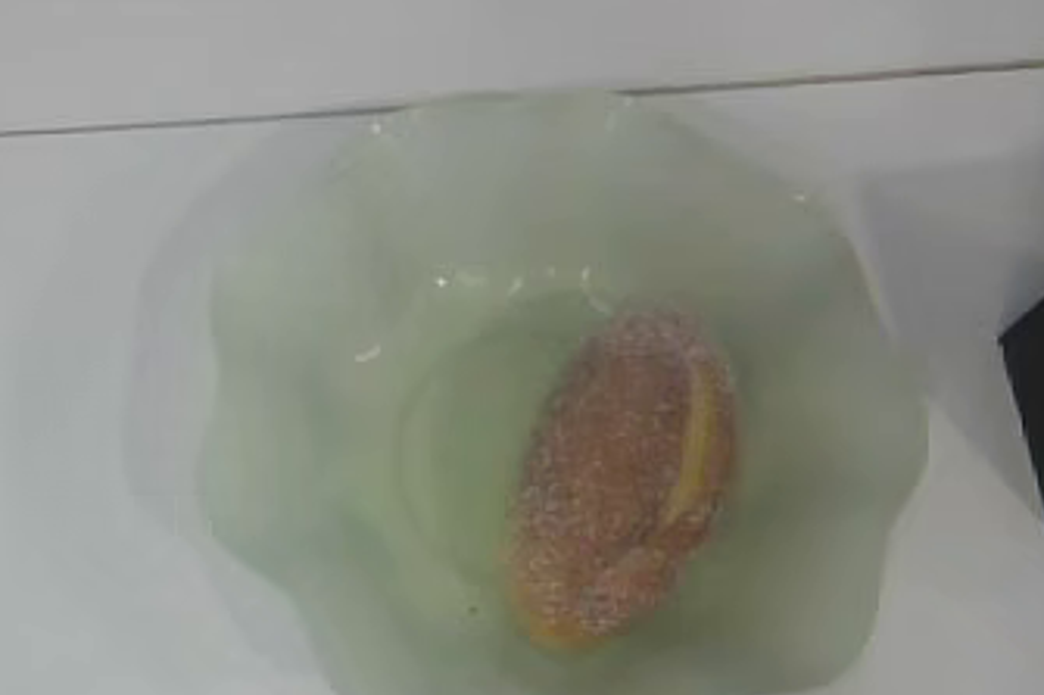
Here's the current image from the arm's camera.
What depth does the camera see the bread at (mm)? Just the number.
447
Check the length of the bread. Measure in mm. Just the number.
109
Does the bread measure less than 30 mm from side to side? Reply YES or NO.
NO
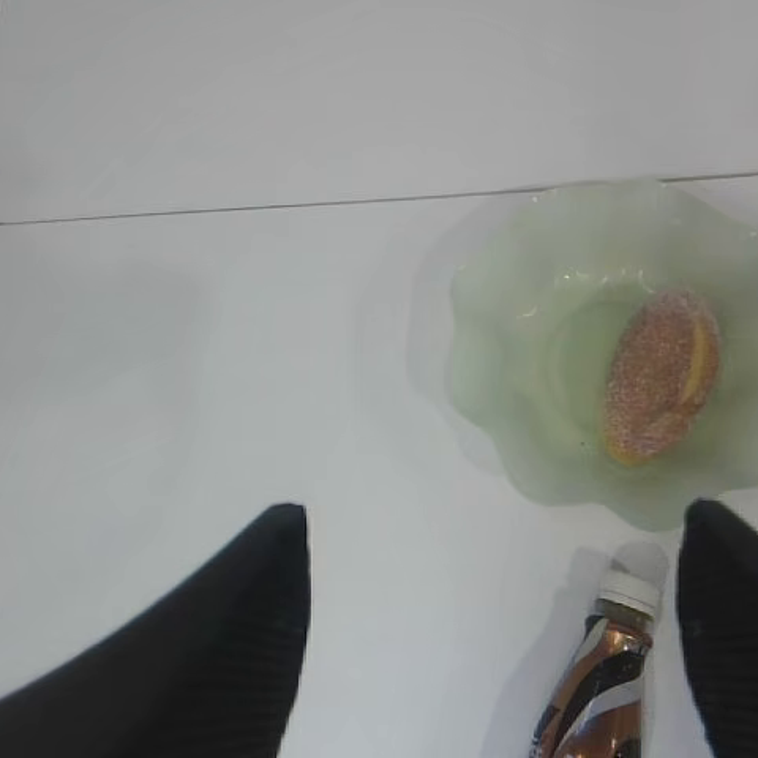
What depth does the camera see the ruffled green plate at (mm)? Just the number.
519
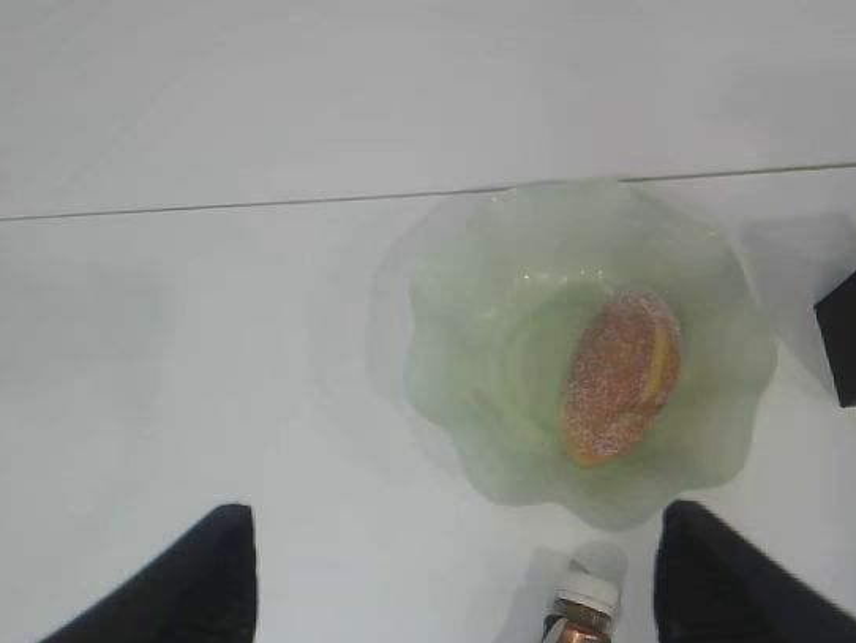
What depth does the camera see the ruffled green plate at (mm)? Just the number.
519
